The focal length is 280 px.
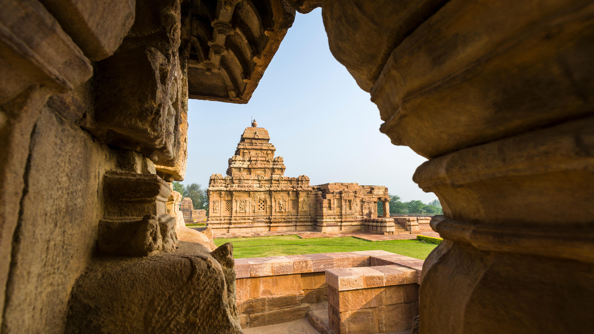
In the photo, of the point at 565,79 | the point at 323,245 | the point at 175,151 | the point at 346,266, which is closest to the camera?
the point at 565,79

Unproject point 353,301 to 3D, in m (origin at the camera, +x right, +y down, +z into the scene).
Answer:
(0.74, 1.76, 3.59)

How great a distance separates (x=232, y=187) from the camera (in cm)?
1491

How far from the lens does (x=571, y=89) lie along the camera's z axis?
1.98 ft

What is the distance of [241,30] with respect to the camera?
2.76 m

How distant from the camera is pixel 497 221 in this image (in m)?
0.79

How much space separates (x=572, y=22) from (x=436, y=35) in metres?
0.29

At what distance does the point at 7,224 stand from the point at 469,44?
3.75 ft

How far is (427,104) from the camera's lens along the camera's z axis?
2.76ft

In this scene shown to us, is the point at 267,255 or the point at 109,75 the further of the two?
the point at 267,255

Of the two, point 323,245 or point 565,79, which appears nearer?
point 565,79

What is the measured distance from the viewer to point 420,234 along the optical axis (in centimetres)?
1167

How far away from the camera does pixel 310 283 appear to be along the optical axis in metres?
4.57

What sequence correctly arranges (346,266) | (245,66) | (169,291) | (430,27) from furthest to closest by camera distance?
(346,266)
(245,66)
(169,291)
(430,27)

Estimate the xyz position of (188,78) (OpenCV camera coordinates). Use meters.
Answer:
(-1.54, -1.25, 3.91)

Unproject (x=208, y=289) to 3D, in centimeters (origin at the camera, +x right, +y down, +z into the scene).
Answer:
(-34, 47, 105)

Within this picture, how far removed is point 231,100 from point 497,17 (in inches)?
152

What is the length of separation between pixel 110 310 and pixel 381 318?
145 inches

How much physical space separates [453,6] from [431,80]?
0.19 m

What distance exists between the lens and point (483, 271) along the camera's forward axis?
78 cm

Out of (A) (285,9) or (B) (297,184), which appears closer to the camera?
(A) (285,9)

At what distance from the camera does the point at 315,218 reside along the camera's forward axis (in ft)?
52.9

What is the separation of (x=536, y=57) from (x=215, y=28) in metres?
2.55
